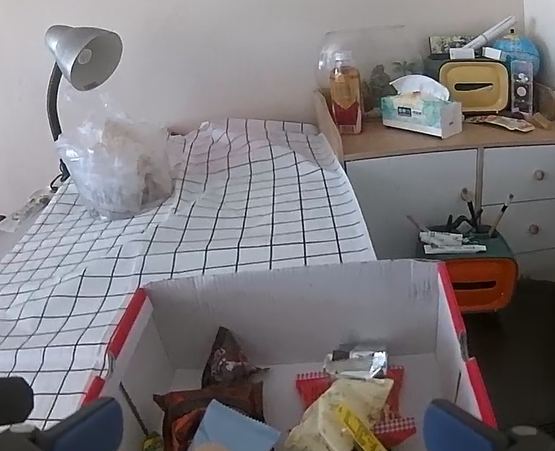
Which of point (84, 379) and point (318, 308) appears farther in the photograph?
point (84, 379)

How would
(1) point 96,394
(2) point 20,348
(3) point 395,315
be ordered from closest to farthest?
(1) point 96,394
(3) point 395,315
(2) point 20,348

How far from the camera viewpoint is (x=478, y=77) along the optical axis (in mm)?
989

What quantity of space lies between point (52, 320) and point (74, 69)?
52.0 cm

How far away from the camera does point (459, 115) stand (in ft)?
3.074

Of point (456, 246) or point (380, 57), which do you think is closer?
point (456, 246)

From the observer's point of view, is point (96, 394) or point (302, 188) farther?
point (302, 188)

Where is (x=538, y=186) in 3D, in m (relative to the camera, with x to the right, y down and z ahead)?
(0.577, -0.105, 0.921)

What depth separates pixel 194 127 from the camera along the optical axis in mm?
1210

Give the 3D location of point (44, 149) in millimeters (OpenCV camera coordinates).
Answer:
(-665, -238, 1210)

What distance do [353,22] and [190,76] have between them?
0.435 m

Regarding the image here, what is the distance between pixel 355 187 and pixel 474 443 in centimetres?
84.4

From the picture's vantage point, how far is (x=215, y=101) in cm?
118.6

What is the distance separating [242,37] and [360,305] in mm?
907

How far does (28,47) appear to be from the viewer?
1.080 m

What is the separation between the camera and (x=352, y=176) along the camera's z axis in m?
0.910

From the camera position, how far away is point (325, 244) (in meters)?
0.657

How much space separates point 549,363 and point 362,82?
71.7 cm

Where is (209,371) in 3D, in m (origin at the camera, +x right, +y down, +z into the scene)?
(-0.067, 0.140, 0.431)

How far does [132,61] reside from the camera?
3.700 ft

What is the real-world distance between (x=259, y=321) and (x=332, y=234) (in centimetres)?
27.5

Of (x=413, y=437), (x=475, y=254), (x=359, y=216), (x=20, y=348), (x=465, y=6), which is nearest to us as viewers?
(x=413, y=437)

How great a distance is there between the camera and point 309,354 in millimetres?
444
